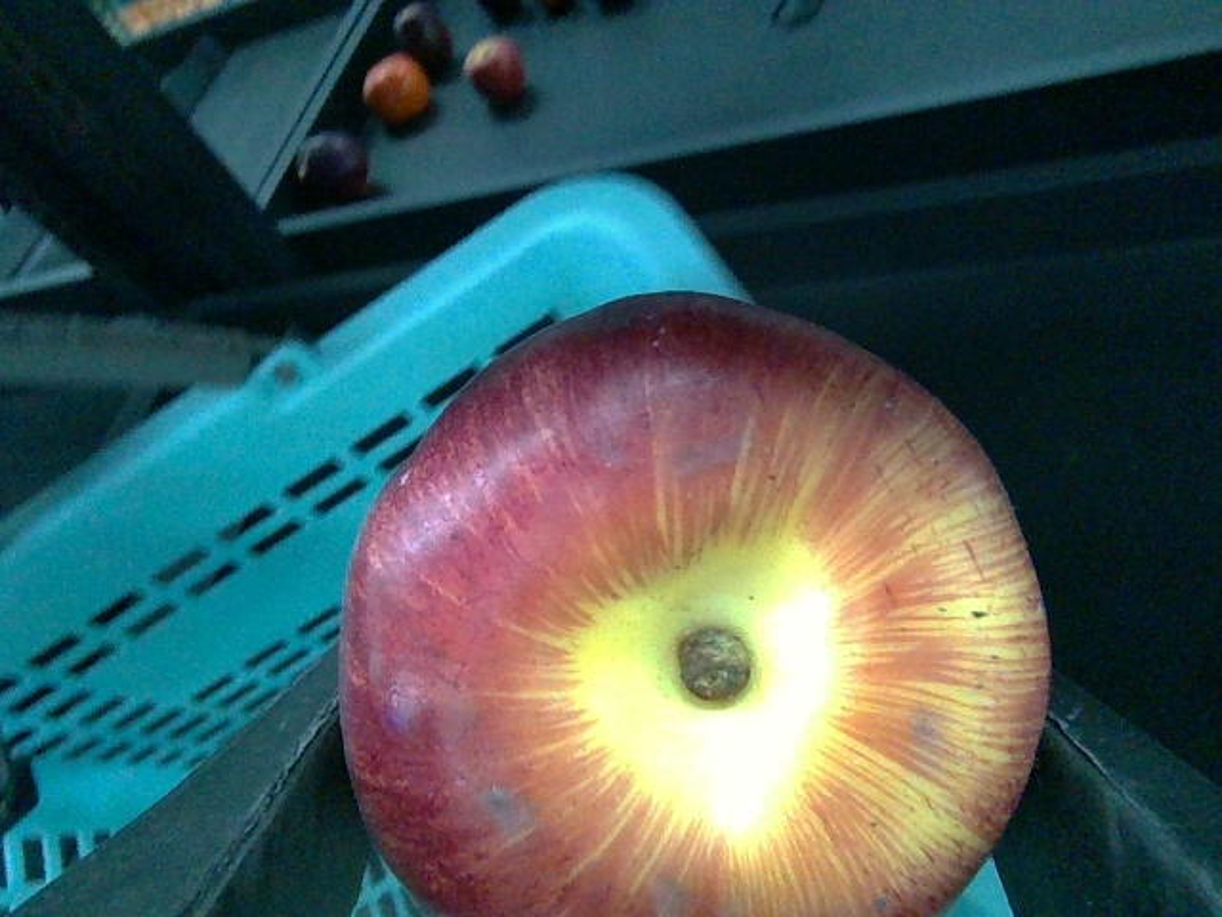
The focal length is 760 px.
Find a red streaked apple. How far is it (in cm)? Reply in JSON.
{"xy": [697, 633], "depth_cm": 6.6}
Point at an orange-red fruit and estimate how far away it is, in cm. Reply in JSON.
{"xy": [398, 86], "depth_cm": 95.7}
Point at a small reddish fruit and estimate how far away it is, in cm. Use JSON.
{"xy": [499, 65], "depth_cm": 90.2}
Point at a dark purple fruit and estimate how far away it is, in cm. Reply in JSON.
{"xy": [329, 161], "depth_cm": 88.2}
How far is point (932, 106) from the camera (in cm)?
60.1
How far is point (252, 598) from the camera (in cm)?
29.6
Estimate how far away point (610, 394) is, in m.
0.064
